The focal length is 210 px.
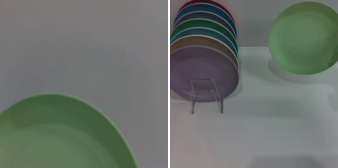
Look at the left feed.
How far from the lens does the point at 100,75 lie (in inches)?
13.59

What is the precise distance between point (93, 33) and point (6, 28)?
5.83 inches

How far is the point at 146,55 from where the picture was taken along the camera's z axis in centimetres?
32.8

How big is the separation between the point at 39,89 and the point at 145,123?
0.186 meters

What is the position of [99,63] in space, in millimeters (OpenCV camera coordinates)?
(25, -33, 343)

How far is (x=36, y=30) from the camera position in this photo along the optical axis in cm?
35.4

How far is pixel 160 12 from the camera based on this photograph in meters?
0.317

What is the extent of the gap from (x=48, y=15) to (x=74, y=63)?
3.45 inches

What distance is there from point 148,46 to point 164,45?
0.076ft

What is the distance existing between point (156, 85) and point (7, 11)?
27.1 centimetres

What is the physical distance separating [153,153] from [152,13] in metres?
0.221

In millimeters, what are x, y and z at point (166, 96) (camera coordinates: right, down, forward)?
(128, 20, 330)

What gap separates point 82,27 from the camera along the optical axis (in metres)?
0.341

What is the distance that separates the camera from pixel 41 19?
0.350m

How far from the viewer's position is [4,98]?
378 millimetres

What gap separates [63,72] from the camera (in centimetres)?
35.6

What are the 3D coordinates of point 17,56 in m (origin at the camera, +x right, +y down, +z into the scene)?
(-0.113, -0.047, 0.364)

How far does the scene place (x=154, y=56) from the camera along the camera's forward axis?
326 mm
